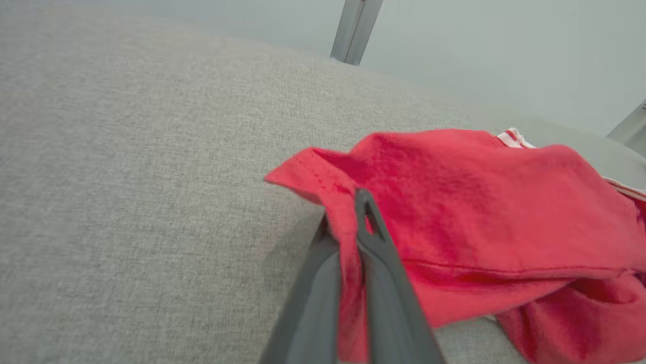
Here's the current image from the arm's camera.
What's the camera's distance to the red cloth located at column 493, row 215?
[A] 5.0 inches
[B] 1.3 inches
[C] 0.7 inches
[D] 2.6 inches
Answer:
A
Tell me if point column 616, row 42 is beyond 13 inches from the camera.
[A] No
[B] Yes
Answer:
B
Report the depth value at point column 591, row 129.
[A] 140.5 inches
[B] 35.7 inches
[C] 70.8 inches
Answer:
B
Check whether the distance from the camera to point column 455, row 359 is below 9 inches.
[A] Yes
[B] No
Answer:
A
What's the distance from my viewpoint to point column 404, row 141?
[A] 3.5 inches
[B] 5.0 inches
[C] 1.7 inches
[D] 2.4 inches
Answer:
B
